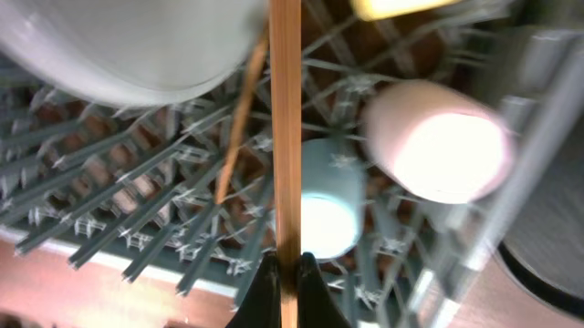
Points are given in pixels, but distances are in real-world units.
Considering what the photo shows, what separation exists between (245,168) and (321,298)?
254 millimetres

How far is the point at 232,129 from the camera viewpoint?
0.918 feet

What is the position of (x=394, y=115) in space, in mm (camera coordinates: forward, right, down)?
(179, 62, -30)

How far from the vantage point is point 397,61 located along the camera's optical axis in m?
0.25

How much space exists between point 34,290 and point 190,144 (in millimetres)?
378

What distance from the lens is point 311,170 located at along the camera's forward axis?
8.41 inches

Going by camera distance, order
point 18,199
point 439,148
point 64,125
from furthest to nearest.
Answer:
point 64,125
point 18,199
point 439,148

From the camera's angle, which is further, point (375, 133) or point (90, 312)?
point (90, 312)

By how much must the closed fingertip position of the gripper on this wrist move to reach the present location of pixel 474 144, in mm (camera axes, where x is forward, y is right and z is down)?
(58, 96, -44)

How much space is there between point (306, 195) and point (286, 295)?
10.5 cm

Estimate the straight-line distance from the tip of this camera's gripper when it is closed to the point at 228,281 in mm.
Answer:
280

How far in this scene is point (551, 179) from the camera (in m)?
0.27

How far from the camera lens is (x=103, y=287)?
416 mm

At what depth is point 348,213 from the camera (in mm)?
196

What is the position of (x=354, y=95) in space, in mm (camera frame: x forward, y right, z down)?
(258, 54, -61)

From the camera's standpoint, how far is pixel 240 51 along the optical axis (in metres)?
0.21

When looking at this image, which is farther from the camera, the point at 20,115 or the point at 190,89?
the point at 20,115

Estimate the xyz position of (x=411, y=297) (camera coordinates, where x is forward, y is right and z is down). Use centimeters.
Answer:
(27.9, 11.2, 12.6)

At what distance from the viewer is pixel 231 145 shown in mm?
280

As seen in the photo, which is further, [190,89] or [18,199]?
[18,199]

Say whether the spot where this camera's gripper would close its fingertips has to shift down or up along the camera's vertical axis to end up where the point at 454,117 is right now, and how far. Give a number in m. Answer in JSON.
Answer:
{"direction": "up", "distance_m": 0.058}

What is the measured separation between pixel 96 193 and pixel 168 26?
0.20 m

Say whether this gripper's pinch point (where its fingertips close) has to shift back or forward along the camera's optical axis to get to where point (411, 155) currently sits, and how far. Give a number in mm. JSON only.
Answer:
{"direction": "forward", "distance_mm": 64}

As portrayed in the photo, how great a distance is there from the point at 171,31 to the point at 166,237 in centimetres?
24.2

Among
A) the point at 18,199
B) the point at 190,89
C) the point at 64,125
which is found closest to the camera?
the point at 190,89

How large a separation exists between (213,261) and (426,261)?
0.24 m

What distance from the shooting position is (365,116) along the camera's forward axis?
0.26 metres
